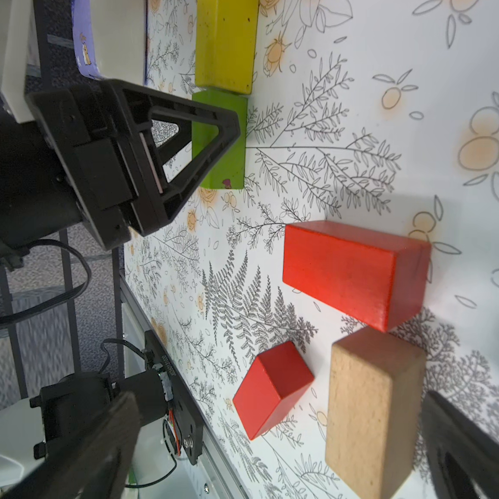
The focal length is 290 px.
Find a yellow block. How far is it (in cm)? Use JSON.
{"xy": [229, 0], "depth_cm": 17.5}
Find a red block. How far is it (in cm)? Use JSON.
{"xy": [358, 268], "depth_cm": 11.3}
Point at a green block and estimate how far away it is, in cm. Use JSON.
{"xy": [226, 176], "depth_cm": 21.1}
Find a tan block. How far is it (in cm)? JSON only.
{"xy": [378, 365], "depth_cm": 11.3}
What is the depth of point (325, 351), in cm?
17.2
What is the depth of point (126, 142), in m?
0.128
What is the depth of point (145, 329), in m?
0.498
